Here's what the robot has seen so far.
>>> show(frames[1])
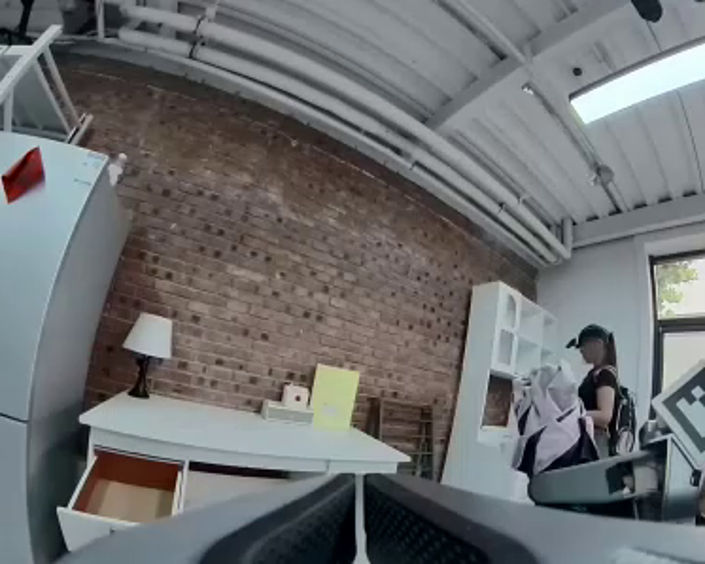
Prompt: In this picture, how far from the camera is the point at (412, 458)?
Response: 162cm

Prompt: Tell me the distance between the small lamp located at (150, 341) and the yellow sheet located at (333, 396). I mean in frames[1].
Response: 92cm

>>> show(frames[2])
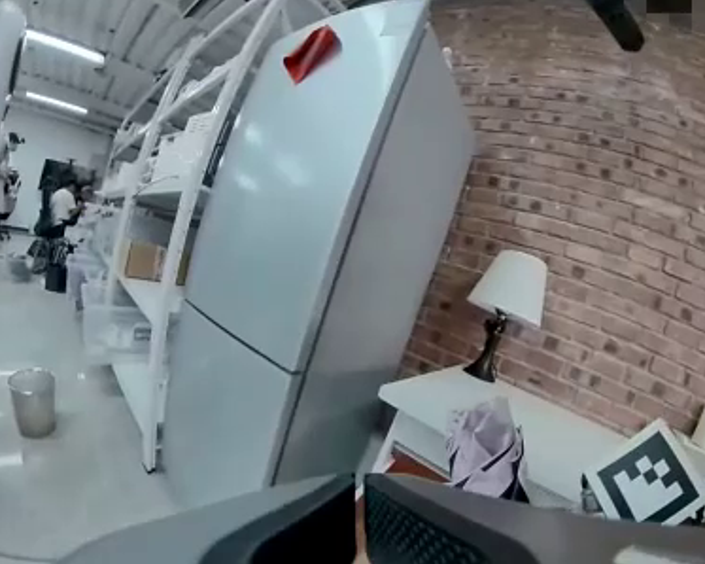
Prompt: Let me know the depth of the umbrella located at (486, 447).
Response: 20cm

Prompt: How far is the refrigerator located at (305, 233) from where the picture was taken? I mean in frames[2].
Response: 53cm

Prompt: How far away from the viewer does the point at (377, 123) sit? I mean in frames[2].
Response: 50cm

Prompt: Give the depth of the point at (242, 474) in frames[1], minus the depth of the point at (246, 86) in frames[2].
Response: 37cm

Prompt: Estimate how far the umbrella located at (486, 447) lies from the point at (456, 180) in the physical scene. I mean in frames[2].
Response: 85cm

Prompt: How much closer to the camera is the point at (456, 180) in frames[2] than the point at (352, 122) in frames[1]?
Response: 83cm

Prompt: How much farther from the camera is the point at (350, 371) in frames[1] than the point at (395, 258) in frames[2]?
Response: 76cm

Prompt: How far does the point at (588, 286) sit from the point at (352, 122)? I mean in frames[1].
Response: 265cm

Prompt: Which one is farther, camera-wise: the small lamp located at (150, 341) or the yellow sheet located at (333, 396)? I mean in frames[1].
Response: the yellow sheet

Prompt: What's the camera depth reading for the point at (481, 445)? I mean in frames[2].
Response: 20cm

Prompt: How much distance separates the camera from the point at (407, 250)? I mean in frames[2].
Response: 73cm

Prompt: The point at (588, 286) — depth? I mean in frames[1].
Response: 241cm

